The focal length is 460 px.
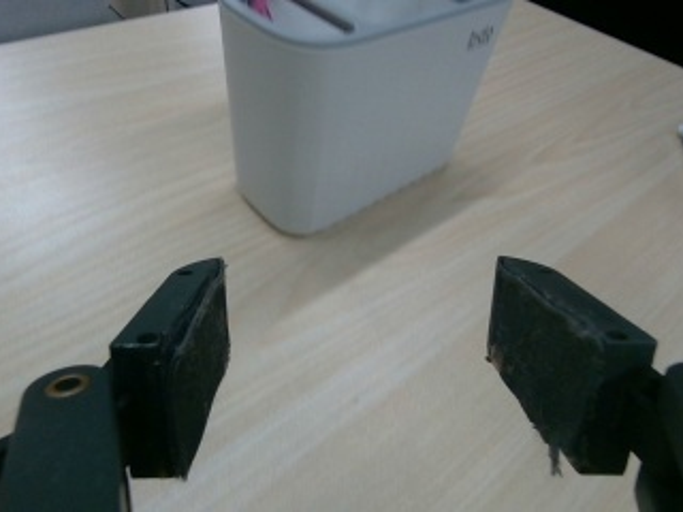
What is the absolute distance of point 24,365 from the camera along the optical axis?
0.190m

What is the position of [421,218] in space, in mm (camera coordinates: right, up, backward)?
(48, 23, -285)

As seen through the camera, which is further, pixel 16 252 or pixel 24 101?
pixel 24 101

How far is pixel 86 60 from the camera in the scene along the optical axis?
362mm

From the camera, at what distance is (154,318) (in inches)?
2.93

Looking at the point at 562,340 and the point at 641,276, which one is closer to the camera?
the point at 562,340

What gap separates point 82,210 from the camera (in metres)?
0.253

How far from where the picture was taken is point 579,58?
1.579ft

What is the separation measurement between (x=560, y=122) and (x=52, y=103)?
1.280 ft

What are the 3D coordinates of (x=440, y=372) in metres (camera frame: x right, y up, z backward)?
(0.046, -0.054, -0.216)

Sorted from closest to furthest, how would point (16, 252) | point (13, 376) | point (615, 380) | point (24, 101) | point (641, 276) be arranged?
point (615, 380), point (13, 376), point (16, 252), point (641, 276), point (24, 101)

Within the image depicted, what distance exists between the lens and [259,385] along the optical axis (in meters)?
0.199

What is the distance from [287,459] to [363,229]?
5.37 inches

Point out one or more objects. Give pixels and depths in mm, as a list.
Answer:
- holder (353,118): 218 mm

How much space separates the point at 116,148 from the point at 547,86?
0.371 metres

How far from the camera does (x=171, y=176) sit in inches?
11.11

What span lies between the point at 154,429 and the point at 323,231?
0.662 feet

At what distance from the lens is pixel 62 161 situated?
28.0 centimetres
